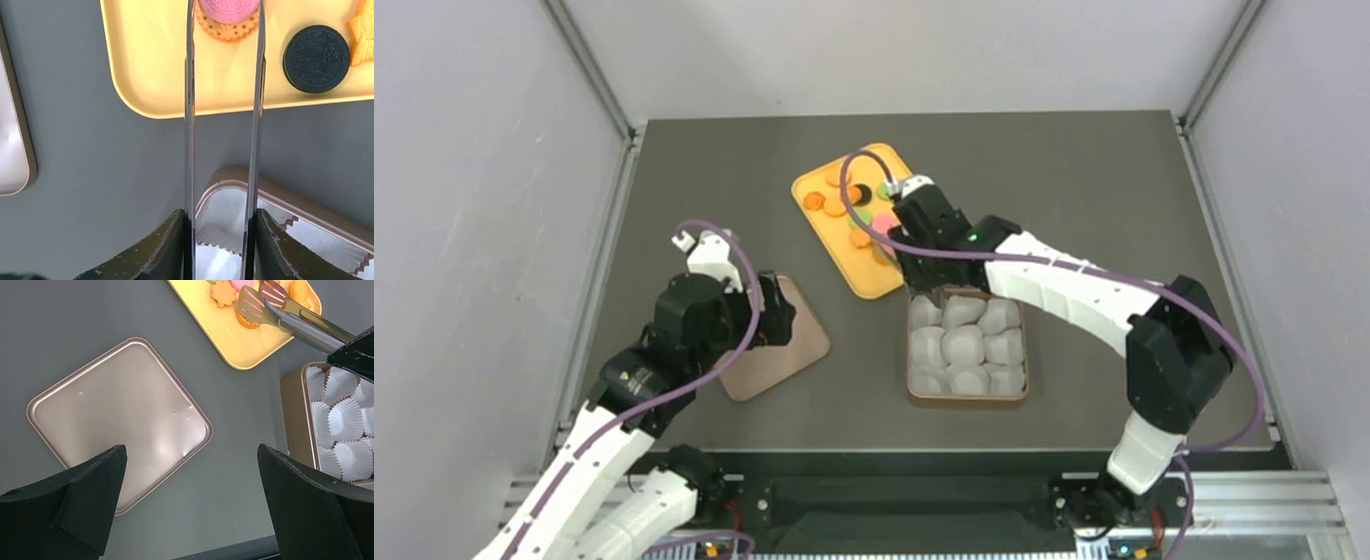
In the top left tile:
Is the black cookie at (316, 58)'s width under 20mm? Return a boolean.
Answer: False
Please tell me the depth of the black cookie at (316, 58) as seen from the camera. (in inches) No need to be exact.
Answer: 9in.
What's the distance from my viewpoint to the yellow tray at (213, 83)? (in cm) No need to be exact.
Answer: 24cm.
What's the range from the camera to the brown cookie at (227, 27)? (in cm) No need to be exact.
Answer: 22cm.
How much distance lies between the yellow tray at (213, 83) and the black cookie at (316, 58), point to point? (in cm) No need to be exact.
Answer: 8cm.
